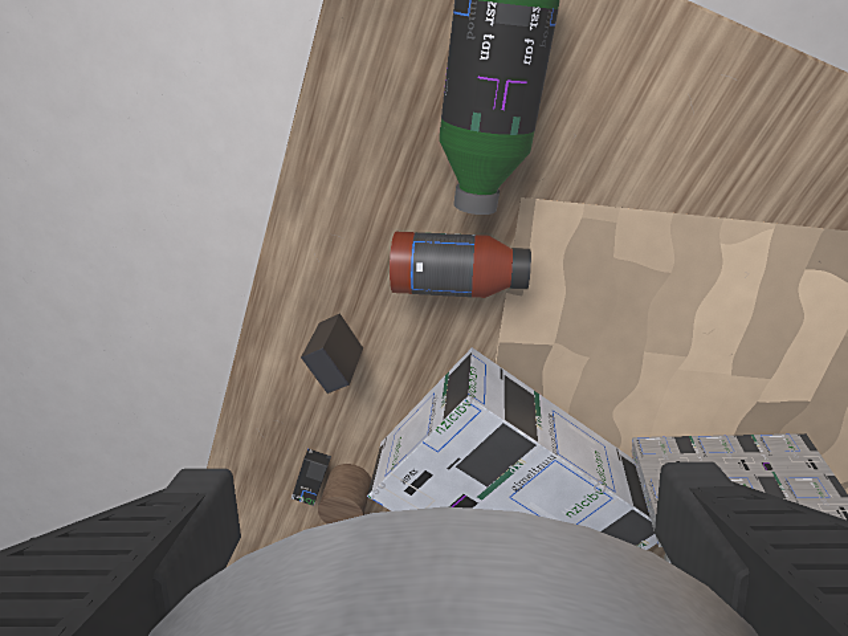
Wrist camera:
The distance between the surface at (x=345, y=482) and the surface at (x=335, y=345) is 0.163 meters.
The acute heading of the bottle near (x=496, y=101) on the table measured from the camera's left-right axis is 84 deg.
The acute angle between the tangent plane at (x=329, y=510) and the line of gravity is 90 deg.
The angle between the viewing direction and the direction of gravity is 30 deg.
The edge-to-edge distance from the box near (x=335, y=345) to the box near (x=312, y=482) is 0.118 meters.
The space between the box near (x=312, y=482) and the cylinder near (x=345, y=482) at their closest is 0.004 meters.
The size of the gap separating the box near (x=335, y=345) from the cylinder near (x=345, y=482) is 0.127 meters.
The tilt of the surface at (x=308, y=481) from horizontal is 0 deg.
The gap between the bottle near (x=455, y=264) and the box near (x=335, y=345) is 0.063 meters.
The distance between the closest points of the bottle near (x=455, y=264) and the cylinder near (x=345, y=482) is 0.214 meters.
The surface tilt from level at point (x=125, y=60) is 0 deg.
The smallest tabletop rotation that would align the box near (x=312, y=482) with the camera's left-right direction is 71 deg.
